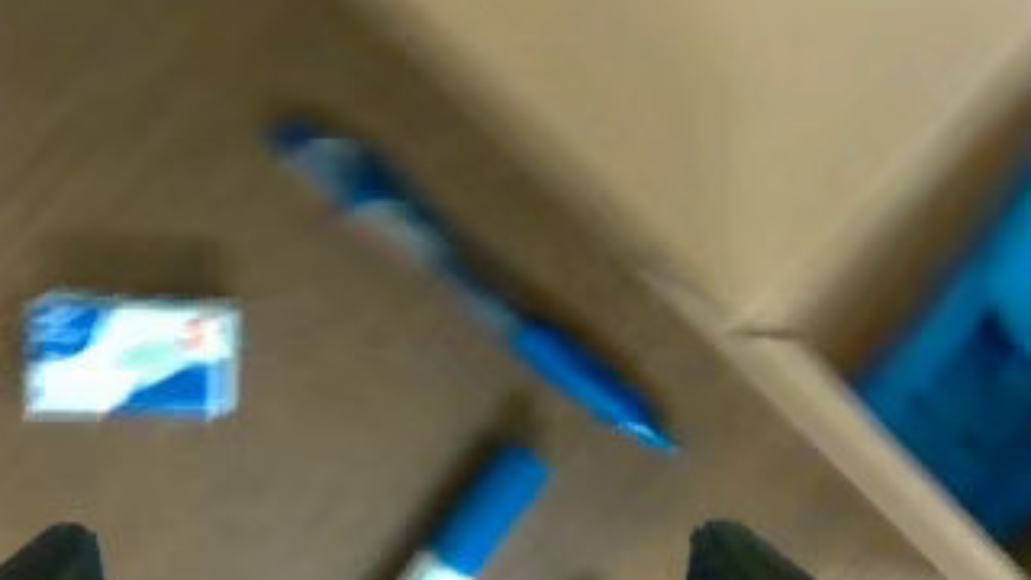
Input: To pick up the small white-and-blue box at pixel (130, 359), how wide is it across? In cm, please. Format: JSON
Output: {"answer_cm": 3.1}
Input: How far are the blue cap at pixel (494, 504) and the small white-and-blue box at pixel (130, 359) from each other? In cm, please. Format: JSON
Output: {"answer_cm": 10.7}
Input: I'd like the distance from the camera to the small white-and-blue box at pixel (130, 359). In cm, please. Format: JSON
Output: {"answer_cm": 28.2}
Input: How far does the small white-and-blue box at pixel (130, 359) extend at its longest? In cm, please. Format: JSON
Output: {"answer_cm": 5.6}
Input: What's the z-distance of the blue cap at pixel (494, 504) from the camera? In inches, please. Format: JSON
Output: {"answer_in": 11.4}
